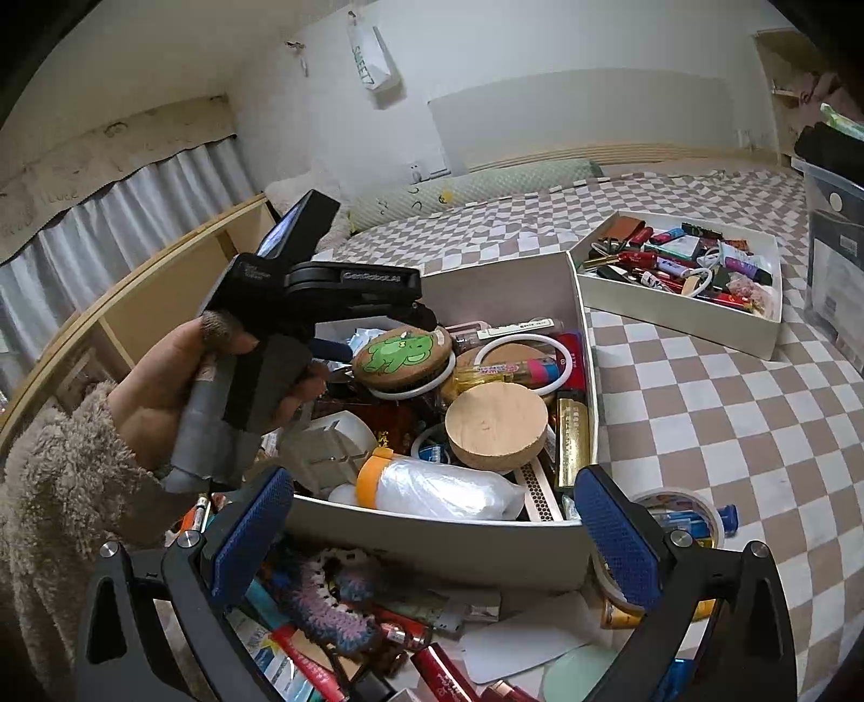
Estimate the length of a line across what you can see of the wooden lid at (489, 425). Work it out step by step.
Physical size ≈ 6.5 cm
Endpoints: (445, 419), (546, 433)
Size in pixels = √((546 − 445)² + (433 − 419)²) = 102 px
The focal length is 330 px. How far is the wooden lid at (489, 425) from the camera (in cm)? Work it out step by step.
Distance from the camera = focal length × physical size ÷ size in pixels = 330 × 6.5 ÷ 102 = 21.0 cm
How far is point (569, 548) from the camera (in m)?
0.115
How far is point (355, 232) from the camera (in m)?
1.154
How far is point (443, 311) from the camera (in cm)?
35.9
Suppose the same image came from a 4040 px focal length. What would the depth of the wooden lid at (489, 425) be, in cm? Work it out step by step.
Distance from the camera = focal length × physical size ÷ size in pixels = 4040 × 6.5 ÷ 102 = 257.5 cm
